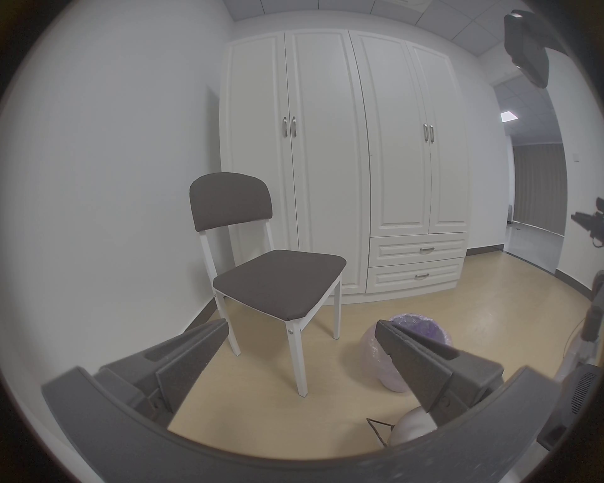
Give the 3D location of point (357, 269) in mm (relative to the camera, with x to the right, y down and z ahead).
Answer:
(329, 164, 930)

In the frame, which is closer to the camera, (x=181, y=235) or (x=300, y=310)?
(x=300, y=310)

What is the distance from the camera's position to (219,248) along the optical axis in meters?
1.086

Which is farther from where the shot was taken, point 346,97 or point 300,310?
point 346,97

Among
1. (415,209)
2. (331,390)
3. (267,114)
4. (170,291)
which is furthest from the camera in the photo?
(415,209)

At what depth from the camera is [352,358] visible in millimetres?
619

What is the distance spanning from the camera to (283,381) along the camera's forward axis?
533 millimetres

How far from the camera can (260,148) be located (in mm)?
766

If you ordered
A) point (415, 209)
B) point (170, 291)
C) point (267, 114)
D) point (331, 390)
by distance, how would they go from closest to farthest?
point (331, 390)
point (170, 291)
point (267, 114)
point (415, 209)

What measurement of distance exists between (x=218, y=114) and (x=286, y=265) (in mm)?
1350

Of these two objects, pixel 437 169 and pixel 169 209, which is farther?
pixel 437 169

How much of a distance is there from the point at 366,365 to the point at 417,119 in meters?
1.239

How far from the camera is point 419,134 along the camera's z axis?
69.4 cm

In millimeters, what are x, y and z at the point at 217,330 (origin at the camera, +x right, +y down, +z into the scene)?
(-50, 52, 82)

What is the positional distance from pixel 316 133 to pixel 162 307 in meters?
1.131

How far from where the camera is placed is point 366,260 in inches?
35.88

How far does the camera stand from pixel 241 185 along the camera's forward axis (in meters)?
0.631

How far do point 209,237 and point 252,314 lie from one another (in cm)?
57.2

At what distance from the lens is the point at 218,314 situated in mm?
954

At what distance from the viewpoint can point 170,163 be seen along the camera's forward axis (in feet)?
2.145

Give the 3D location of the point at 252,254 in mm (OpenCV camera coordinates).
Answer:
(-285, 70, 927)

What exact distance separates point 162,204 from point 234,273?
1.728ft

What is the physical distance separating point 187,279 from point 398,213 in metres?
1.232
